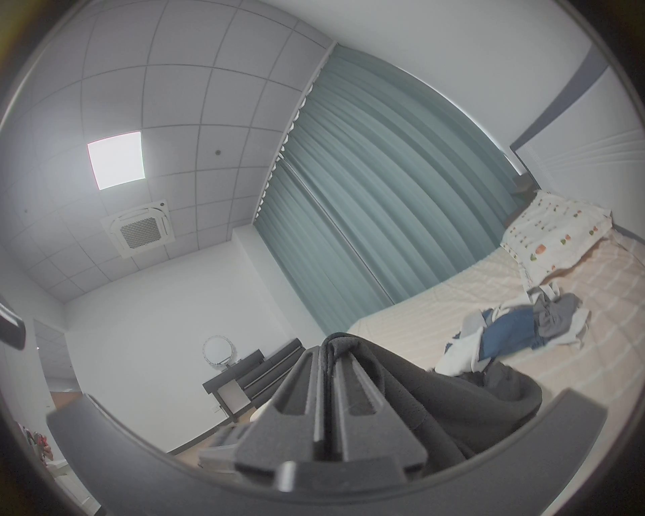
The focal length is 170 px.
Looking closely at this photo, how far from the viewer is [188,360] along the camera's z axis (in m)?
2.09

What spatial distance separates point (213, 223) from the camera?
2.75 metres

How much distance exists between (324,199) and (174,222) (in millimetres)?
2264

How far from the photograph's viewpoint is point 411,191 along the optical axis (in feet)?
4.65

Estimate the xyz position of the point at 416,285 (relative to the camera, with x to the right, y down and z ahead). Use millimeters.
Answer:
(982, 281, 1669)

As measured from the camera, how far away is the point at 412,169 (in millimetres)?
1342

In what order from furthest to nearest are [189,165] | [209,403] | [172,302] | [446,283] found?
1. [172,302]
2. [209,403]
3. [189,165]
4. [446,283]

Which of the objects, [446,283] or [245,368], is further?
[245,368]

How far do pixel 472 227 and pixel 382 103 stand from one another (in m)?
1.38

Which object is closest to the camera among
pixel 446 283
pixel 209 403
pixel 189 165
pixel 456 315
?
pixel 456 315

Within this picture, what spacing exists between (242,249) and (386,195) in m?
2.71

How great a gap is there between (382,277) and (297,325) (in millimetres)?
1775

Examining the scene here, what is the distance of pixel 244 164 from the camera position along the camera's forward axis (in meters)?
2.18

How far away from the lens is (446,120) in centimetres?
99.2

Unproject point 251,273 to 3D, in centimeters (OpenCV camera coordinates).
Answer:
(-136.8, 30.3, 322.7)

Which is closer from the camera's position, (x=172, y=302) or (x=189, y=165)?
(x=189, y=165)

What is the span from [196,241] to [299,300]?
2.24m

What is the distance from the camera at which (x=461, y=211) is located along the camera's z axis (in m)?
1.19

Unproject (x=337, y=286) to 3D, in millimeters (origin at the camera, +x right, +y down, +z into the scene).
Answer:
(217, 403, 2453)

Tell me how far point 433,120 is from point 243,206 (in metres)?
3.00

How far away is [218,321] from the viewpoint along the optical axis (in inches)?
103.77

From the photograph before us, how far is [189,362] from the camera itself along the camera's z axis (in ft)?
6.82
